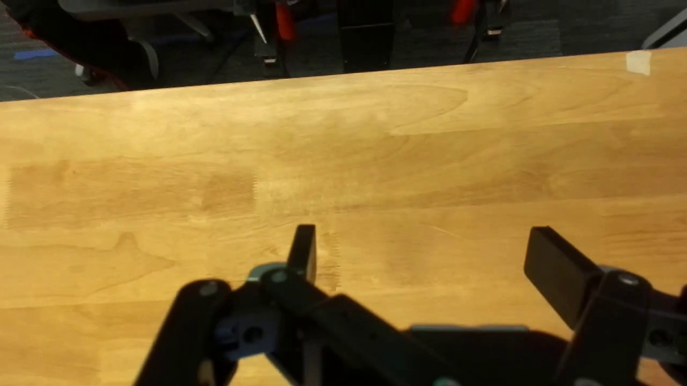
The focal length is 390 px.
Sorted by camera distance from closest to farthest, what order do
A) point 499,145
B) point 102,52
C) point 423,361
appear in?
1. point 423,361
2. point 499,145
3. point 102,52

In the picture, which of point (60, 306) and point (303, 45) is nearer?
point (60, 306)

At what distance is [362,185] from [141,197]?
0.238 m

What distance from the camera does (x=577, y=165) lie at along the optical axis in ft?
1.310

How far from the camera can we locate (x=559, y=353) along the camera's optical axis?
87 mm

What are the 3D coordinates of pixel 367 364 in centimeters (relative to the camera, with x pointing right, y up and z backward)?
(0.4, -3.3, -7.7)

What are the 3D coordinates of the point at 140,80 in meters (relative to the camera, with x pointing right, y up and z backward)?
(-0.555, 0.312, -1.073)

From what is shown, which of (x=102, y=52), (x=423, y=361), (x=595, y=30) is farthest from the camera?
(x=595, y=30)

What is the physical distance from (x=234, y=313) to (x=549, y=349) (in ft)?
0.258

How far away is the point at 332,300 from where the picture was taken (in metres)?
0.097

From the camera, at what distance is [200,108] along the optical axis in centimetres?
43.5

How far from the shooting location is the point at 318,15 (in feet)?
4.021

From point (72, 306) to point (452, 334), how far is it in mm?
454

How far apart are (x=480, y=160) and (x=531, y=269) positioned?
0.876 feet

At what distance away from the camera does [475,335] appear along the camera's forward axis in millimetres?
93

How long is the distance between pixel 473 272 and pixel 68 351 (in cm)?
42.2

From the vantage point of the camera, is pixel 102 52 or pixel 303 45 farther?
pixel 303 45

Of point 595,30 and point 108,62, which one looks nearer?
point 108,62

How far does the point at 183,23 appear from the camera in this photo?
49.06 inches

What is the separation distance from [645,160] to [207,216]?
45.1 centimetres

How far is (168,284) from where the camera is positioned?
0.410 metres

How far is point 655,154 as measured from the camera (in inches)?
15.55

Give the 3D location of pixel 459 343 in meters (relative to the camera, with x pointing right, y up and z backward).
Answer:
(0.026, -0.034, -0.091)
